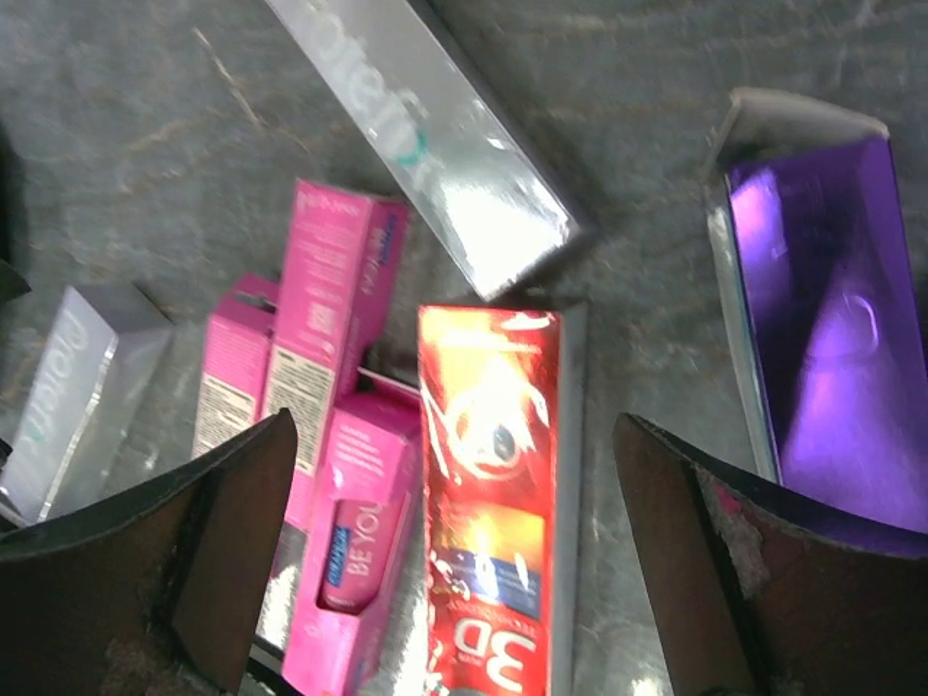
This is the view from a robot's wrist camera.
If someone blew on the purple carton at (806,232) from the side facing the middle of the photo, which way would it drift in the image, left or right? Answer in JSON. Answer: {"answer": "right"}
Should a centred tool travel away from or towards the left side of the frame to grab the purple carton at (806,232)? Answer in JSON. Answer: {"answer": "away from"}
